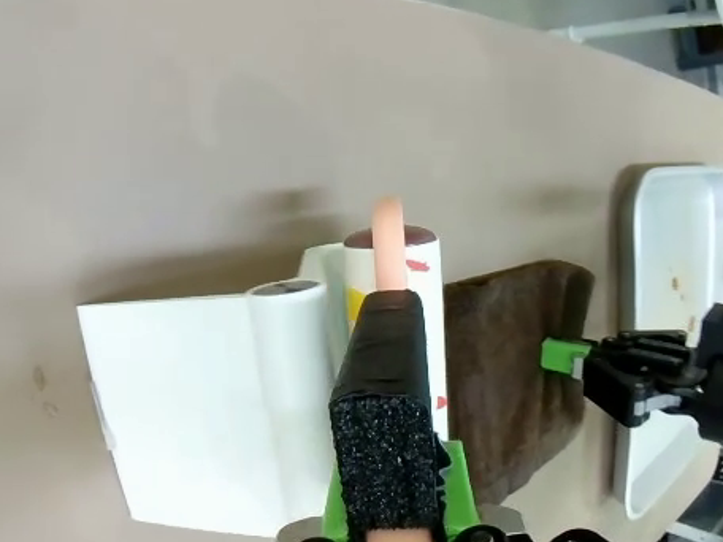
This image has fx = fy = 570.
**Report the depth value at pixel <427, 22>. Roughly is fine.**
about 325mm

**distance from camera to pixel <24, 165>? Roughly is fine.**
about 200mm

**Please report the distance between the lens and pixel <238, 305>. Roughly is fine.**
about 195mm

